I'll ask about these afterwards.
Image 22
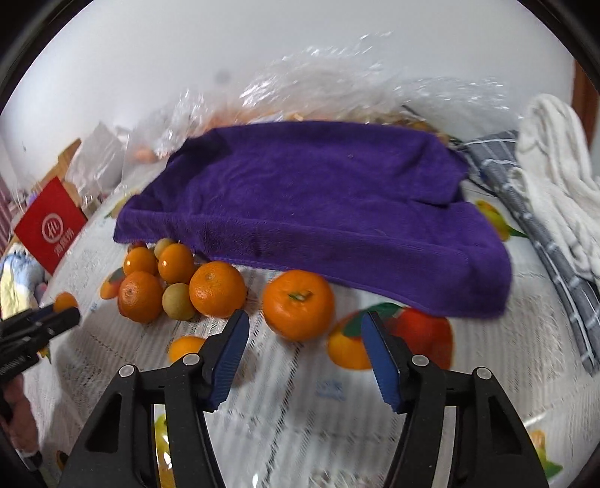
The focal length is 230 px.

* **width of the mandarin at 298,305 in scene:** 42 millimetres
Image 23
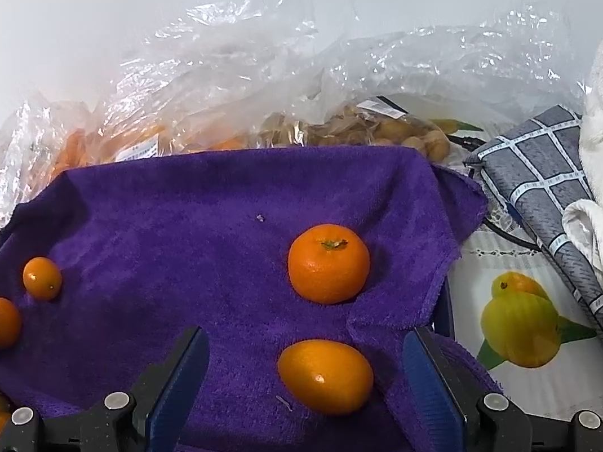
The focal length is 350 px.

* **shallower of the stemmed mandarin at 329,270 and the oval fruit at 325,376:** the oval fruit
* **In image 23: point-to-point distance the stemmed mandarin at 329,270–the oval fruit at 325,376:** 53 millimetres
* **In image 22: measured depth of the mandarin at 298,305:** 118 millimetres
